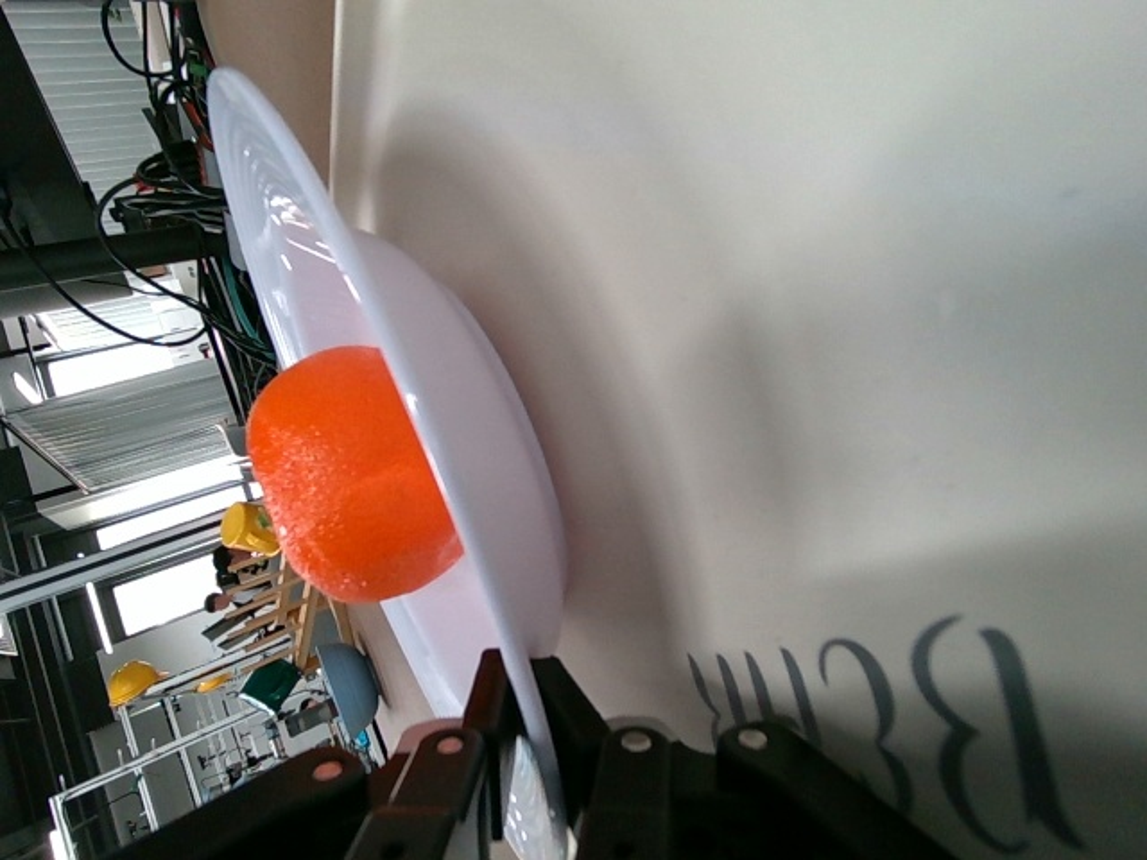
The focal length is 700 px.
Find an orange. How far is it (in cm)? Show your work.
Pixel: (348, 475)
Edges: (296, 365), (393, 598)
Size in pixels = sqrt((393 - 296)^2 + (598 - 365)^2) = 252 px
True size: about 6.9 cm
Distance from the camera = focal length * true size / size in pixels = 700 * 6.9 / 252 = 19.2 cm
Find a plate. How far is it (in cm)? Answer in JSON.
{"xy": [466, 412], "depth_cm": 13.6}
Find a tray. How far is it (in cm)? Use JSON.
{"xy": [859, 321], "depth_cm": 8.5}
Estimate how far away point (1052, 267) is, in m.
0.064
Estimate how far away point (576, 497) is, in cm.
17.2
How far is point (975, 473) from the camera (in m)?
0.077
